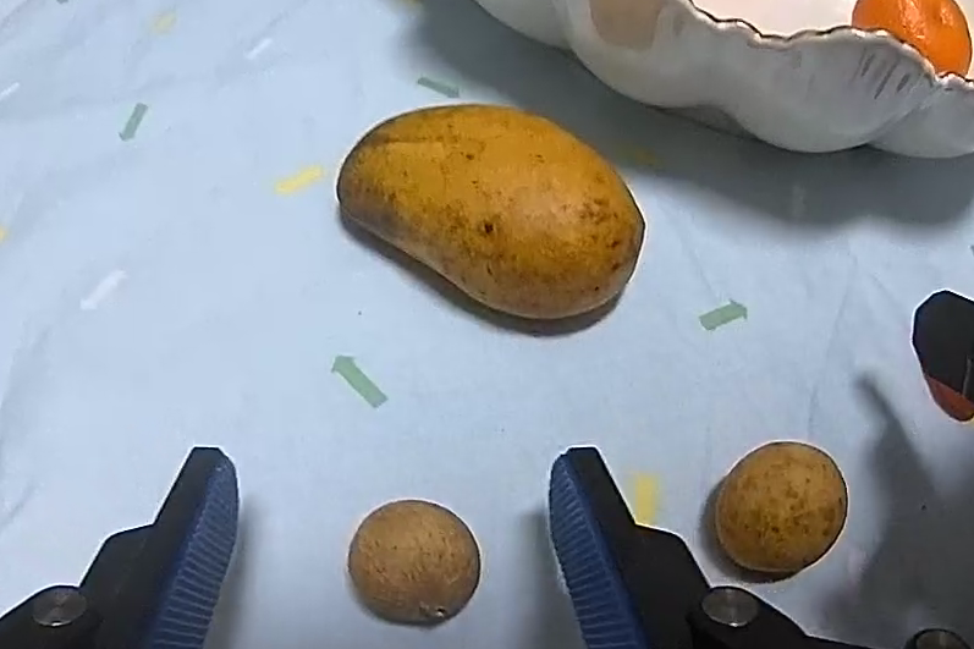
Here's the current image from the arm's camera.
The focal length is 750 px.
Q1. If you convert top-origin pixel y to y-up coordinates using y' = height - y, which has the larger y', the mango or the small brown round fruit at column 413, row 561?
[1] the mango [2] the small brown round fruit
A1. [1]

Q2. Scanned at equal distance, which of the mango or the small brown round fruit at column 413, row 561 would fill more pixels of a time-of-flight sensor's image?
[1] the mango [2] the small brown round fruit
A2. [1]

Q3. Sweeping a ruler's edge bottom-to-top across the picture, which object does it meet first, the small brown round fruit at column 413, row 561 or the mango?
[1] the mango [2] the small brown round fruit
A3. [2]

